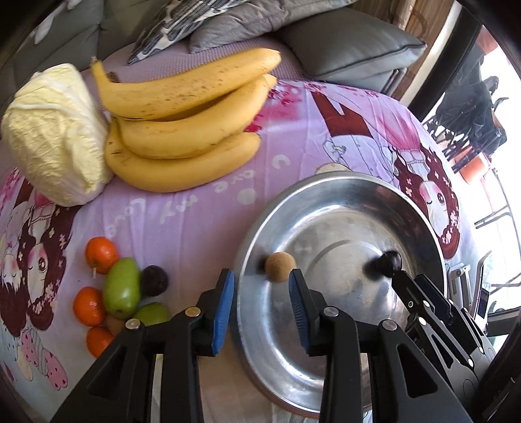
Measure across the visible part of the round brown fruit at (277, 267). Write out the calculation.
Actual span ≈ 2.7 cm
Opposite edges: (269, 280), (287, 253)
Span in pixels = √((287 - 269)² + (280 - 253)²) = 32 px
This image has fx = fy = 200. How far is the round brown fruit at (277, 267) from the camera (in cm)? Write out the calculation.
Depth = focal length · actual span / span in pixels = 200 · 2.7 / 32 = 16.9 cm
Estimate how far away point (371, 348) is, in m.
0.061
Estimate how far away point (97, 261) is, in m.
0.136
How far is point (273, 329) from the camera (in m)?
0.155
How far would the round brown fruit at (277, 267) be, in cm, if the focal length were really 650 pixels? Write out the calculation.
Depth = focal length · actual span / span in pixels = 650 · 2.7 / 32 = 54.8 cm
